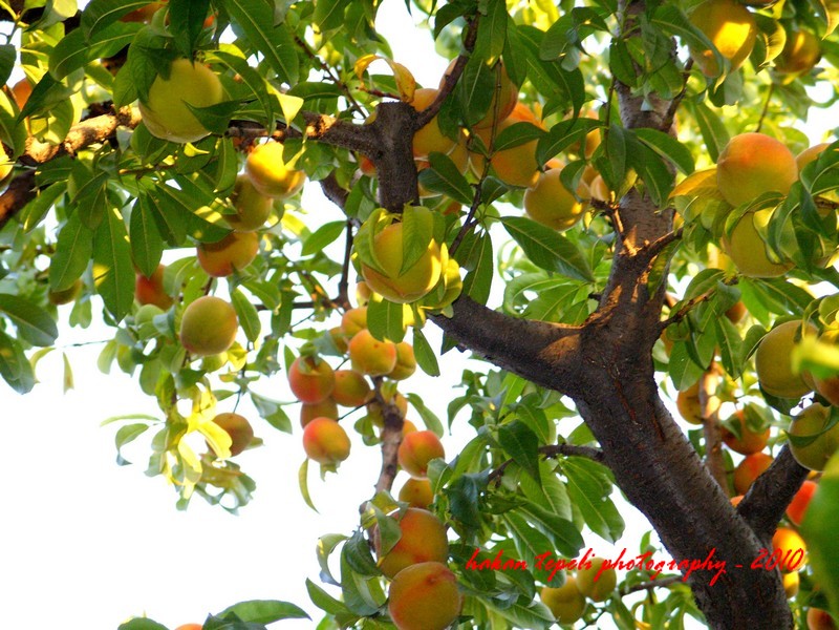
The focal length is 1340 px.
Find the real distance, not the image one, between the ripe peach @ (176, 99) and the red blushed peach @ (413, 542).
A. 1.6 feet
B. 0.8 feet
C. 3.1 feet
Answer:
A
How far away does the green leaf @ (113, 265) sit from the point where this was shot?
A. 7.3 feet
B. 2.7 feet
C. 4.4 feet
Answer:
C
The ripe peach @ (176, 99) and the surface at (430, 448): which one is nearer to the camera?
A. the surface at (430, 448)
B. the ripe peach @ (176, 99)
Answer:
B
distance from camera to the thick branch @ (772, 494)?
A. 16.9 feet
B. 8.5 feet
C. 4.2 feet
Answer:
C
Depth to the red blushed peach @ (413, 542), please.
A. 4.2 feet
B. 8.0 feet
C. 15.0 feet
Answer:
A
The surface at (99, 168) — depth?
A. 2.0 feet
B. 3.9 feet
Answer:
B
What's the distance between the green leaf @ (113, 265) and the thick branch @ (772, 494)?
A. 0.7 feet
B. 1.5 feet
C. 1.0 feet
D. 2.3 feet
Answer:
D
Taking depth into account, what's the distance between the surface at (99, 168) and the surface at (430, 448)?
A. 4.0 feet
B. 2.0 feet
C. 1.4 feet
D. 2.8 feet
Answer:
B
